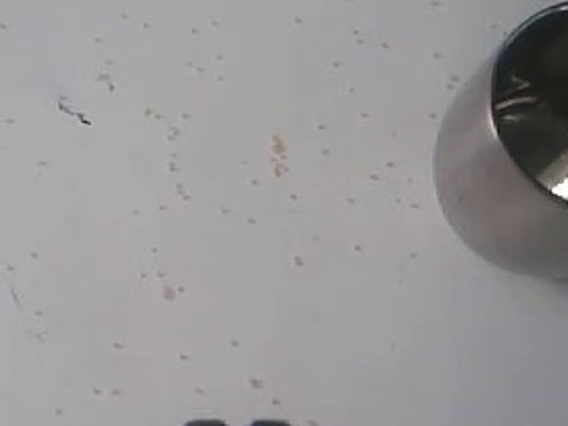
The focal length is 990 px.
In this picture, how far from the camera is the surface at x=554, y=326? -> 34 cm
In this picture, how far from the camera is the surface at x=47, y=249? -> 33 cm
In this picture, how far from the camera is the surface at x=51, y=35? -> 36 cm
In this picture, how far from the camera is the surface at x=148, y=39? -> 36 cm
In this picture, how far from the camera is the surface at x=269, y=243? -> 34 cm
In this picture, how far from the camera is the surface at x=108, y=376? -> 32 cm
